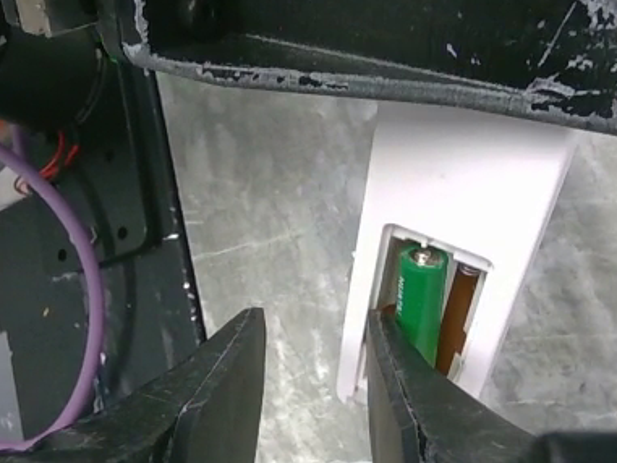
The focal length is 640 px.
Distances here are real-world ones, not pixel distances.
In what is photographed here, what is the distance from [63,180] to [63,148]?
1.6cm

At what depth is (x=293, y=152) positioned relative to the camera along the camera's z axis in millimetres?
287

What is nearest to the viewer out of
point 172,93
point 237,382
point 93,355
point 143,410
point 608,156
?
point 143,410

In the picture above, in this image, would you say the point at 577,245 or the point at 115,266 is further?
the point at 115,266

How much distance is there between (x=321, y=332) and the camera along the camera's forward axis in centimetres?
27.2

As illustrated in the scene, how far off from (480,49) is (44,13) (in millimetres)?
67

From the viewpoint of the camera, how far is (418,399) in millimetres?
91

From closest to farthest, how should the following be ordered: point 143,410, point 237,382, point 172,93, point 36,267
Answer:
point 143,410 → point 237,382 → point 172,93 → point 36,267

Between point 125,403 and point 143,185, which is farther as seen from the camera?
point 143,185

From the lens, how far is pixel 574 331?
0.228 metres

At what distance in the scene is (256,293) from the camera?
0.288 meters

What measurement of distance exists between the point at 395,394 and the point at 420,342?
0.042 metres

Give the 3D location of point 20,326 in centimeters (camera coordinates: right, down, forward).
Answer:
(-15.3, 5.1, 34.3)

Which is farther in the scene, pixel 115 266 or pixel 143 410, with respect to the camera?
pixel 115 266

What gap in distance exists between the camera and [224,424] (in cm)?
10.5

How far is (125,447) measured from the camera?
73 mm

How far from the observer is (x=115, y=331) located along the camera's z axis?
1.044 feet

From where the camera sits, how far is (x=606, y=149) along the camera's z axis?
230 millimetres

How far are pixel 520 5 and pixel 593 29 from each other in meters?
0.011

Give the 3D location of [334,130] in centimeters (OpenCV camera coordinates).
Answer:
(1.2, -4.4, 27.9)

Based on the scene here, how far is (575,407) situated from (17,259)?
0.286 meters

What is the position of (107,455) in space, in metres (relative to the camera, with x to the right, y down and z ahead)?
(-0.021, 0.024, 0.068)
